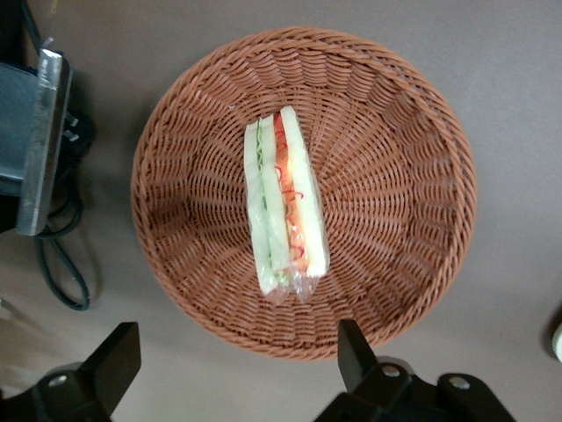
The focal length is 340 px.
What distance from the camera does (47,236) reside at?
36.1cm

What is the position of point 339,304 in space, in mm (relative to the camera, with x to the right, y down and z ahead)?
(58, 92, 353)

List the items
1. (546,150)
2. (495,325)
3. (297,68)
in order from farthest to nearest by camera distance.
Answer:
(495,325) → (546,150) → (297,68)

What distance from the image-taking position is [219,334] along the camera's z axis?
1.113 ft

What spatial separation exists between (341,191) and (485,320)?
0.216 meters

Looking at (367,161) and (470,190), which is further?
(367,161)

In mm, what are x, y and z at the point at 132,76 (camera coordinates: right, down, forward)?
(-145, -134, 325)

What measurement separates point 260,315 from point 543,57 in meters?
0.345

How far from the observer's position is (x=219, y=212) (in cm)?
34.2

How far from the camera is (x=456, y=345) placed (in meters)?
0.376

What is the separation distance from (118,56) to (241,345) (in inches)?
11.91

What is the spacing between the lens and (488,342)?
14.59 inches

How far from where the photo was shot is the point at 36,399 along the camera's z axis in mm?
94

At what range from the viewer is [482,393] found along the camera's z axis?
0.311 ft

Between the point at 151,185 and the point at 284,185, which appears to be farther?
the point at 151,185

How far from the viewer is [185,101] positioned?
277 millimetres

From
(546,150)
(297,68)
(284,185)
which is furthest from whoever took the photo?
(546,150)

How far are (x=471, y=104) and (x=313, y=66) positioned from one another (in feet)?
0.486

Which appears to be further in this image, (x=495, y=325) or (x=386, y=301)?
(x=495, y=325)

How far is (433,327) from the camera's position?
372 millimetres

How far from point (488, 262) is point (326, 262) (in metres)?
0.213

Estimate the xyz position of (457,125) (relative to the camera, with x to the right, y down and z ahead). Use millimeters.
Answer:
(130, -67, 253)

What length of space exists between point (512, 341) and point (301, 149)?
0.318 m
